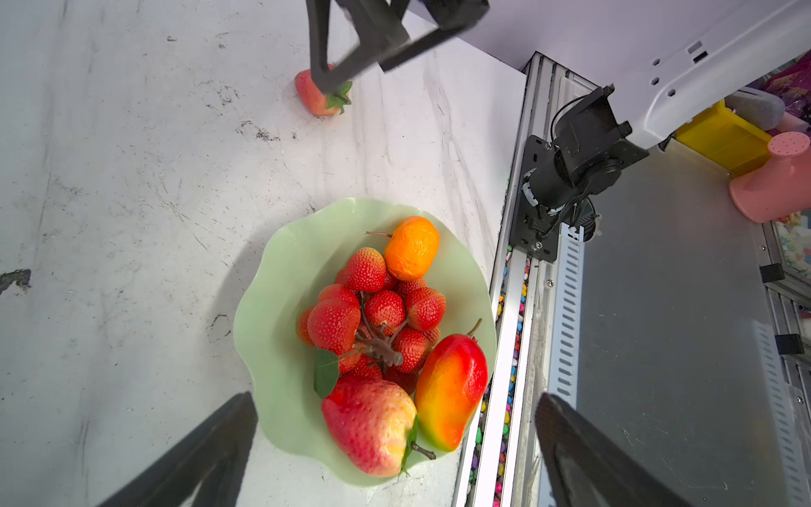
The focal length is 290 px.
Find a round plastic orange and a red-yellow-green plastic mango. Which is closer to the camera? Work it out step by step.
Round plastic orange: at (411, 248), depth ~ 25.6 cm
Red-yellow-green plastic mango: at (452, 391), depth ~ 21.9 cm
Comparison: 21.9 < 25.6
Closer to the camera: red-yellow-green plastic mango
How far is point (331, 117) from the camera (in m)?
0.385
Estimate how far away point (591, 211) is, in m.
0.458
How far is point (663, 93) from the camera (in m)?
0.260
